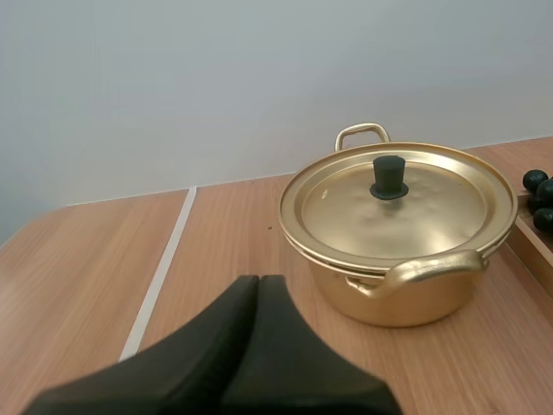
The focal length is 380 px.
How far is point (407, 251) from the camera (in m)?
0.234
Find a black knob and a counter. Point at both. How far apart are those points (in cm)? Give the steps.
Black knob: at (390, 176), depth ~ 26.6 cm
Counter: at (84, 263), depth ~ 39.1 cm
Gap in the image plane ~ 30.2 cm
Depth gap = 39.1 - 26.6 = 12.5 cm
Straight-line distance = sqrt(gap in the image plane**2 + depth gap**2) = sqrt(30.2**2 + 12.5**2) = 32.7 cm
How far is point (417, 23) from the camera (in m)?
0.410
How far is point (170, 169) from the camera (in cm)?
49.0
